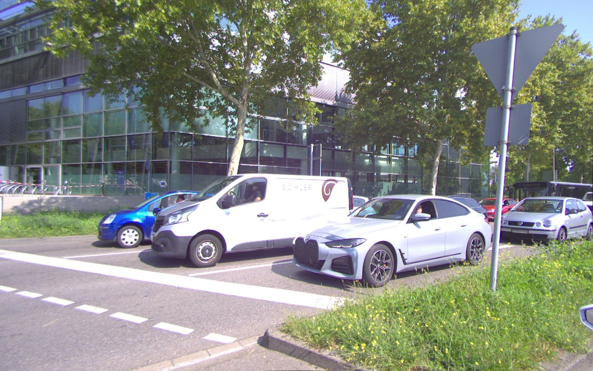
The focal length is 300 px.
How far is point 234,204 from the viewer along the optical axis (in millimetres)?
6283

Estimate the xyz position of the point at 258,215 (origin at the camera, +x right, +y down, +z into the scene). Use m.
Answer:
(-0.89, 0.60, 6.80)

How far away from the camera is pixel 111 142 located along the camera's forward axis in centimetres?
4346

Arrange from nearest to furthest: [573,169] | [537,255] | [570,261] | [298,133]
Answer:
[570,261], [537,255], [298,133], [573,169]

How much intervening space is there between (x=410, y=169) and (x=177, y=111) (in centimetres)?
3861

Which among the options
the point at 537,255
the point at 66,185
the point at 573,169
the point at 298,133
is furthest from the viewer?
the point at 573,169

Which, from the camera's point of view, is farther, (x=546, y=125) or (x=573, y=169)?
(x=573, y=169)

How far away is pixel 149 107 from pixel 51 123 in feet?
78.1

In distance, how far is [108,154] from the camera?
43519mm

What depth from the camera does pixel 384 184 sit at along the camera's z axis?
45.6m

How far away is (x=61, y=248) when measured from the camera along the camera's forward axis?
311 inches

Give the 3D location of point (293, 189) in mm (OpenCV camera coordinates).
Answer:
(-122, 39, 7242)

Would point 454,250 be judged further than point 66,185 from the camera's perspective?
No

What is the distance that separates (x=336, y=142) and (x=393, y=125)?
38.2ft

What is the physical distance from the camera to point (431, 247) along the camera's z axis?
5.52m

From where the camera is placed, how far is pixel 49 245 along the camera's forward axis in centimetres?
813

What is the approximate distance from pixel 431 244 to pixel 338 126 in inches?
617

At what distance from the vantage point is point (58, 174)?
25.9 meters

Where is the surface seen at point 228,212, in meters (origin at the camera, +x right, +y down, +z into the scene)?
(-1.47, 0.50, 6.35)

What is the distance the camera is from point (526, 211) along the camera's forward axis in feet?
30.4

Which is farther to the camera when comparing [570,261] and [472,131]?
[472,131]

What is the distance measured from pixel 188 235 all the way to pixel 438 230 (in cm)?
481

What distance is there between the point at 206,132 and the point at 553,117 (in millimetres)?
28623
